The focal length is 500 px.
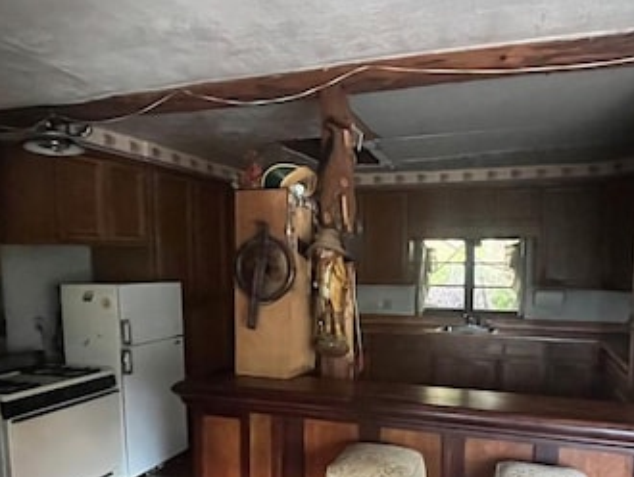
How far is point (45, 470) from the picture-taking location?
2.80 meters

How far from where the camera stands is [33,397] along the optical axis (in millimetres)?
2812

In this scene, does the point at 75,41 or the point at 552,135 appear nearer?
the point at 75,41

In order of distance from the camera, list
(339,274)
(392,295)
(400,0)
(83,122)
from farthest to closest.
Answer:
(392,295)
(83,122)
(339,274)
(400,0)

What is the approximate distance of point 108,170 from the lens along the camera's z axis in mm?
3677

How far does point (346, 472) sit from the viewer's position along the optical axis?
1.74 m

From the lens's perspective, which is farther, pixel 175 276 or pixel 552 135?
pixel 175 276

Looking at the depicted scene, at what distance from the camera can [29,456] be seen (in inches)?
107

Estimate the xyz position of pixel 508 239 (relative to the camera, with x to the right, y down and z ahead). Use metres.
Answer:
(1.81, 0.02, 4.55)

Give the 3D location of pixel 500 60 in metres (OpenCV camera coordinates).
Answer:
(0.77, -0.72, 2.13)

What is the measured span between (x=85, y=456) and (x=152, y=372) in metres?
0.72

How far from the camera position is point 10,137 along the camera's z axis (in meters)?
3.44

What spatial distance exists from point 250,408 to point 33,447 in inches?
58.3

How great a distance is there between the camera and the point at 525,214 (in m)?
4.40

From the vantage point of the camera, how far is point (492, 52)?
214cm

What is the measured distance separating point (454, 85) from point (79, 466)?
3007mm

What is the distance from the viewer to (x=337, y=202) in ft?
7.43

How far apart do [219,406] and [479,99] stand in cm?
205

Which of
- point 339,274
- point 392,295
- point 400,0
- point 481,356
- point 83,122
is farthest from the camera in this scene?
point 392,295

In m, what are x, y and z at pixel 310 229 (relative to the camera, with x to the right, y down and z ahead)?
(-0.02, -0.02, 2.41)

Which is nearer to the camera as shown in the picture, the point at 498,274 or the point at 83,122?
the point at 83,122

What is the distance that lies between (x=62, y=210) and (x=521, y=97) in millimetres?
2853

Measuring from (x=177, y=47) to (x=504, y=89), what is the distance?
1549 millimetres
